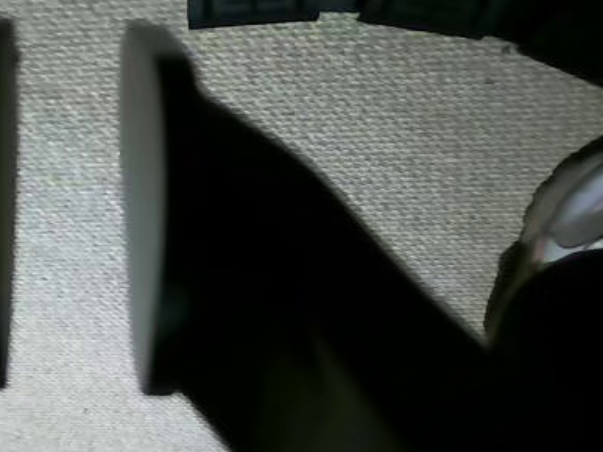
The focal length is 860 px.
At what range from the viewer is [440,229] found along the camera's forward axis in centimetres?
82.8

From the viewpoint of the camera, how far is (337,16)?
2.171ft

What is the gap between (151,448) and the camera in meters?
1.017

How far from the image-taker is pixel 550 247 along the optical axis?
80.6 centimetres

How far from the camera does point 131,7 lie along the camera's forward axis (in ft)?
2.052

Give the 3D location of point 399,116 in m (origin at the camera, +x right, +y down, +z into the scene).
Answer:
(0.075, -0.090, 0.735)

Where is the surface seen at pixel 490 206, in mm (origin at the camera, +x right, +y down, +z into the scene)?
(155, -20, 818)

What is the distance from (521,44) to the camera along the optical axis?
26.82 inches

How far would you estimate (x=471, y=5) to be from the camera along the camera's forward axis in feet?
2.114

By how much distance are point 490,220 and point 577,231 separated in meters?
0.070

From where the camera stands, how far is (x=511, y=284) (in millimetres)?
848

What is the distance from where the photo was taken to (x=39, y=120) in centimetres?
68.0

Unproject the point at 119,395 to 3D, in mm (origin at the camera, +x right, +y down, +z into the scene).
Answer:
(-199, 186, 943)

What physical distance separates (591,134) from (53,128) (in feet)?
1.431

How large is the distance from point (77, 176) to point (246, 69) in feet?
0.582
